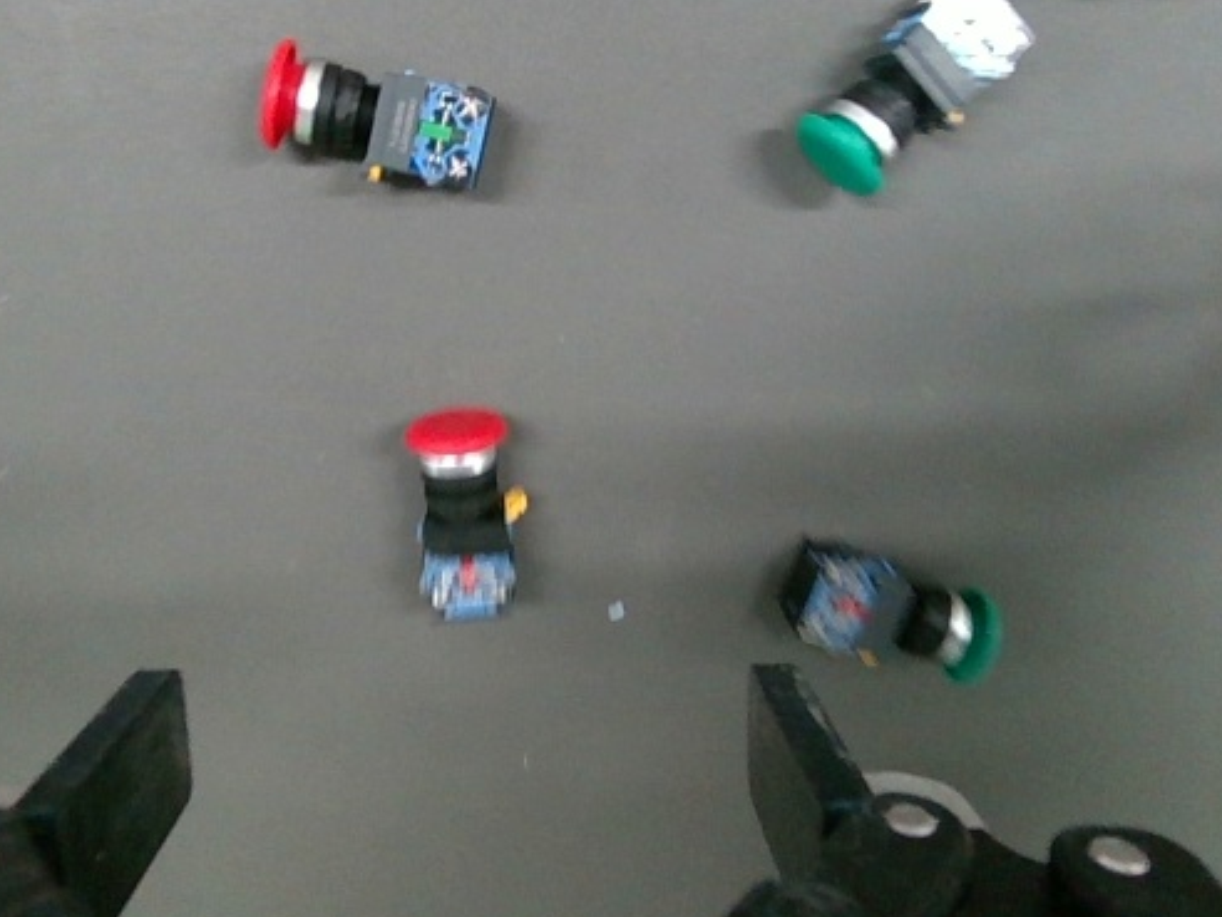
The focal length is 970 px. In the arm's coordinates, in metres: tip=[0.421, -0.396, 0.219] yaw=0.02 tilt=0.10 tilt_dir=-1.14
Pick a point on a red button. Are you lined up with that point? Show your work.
Red button: at (458, 505)
Going straight down, the gripper lands at: (482, 439)
Error right in the image ≈ -0.010 m
Error up in the image ≈ -0.025 m
Image right, in the arm's axes = (cos(yaw), sin(yaw)) = (cos(0.02), sin(0.02)) = (1.000, 0.020)
Image up, in the arm's axes = (-sin(yaw), cos(yaw)) = (-0.020, 1.000)
Move = error right · image right + error up · image up = -0.010 · (1.000, 0.020) + (-0.025) · (-0.020, 1.000) = (-0.009, -0.025) m
New position = tip + move = (0.421, -0.396) + (-0.009, -0.025) = (0.412, -0.421) m
Length of the move = √((-0.009)² + (-0.025)²) = 0.027 m
Lined up (within 0.02 m)? 0.027 ≥ 0.02, so no
